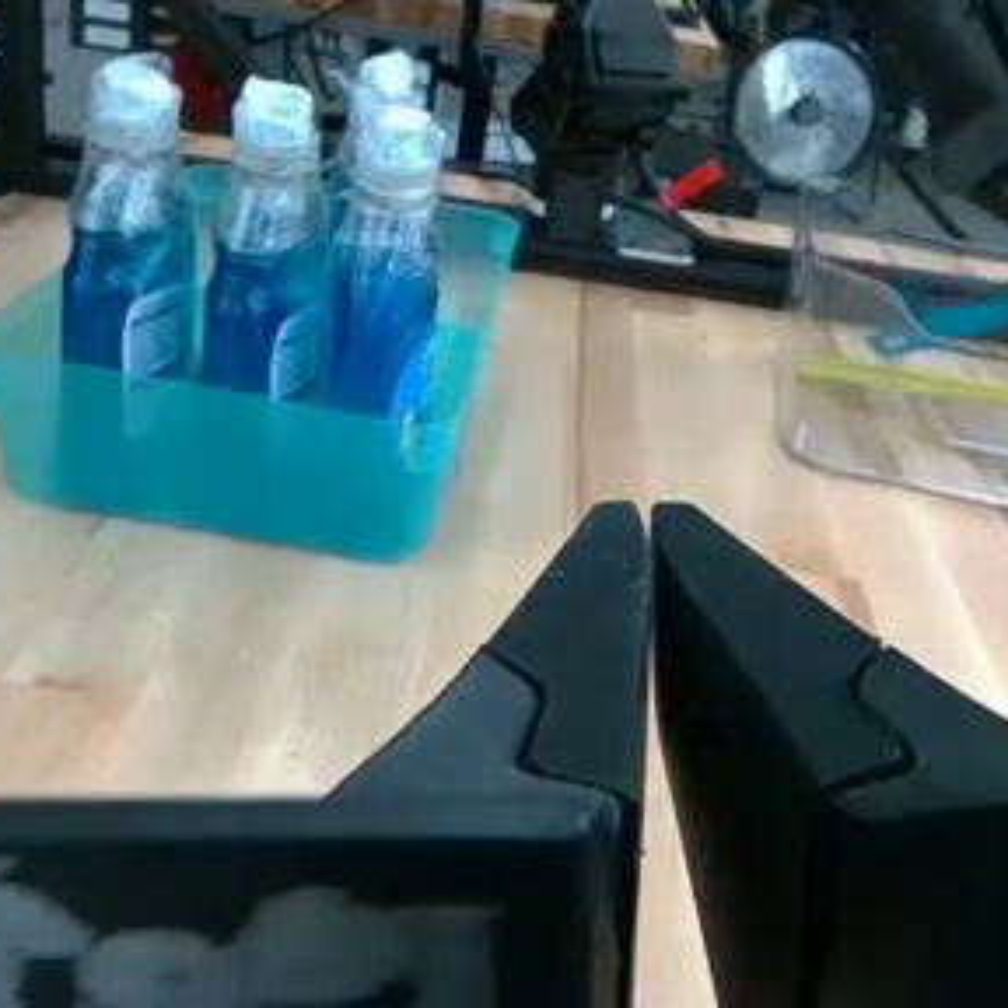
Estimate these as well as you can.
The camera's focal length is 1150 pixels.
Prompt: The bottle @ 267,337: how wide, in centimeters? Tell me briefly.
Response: In reality, the bottle @ 267,337 is 3.7 centimeters wide.

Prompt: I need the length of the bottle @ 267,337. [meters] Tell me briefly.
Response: The longest measurement of the bottle @ 267,337 is around 0.111 meters.

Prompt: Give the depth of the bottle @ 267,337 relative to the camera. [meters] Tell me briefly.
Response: The bottle @ 267,337 is at a depth of 0.414 meters.

